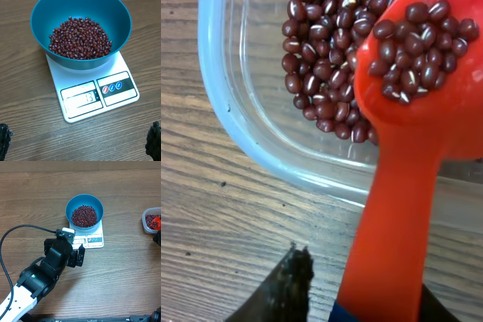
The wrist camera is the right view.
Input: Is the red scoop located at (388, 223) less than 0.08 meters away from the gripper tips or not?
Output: yes
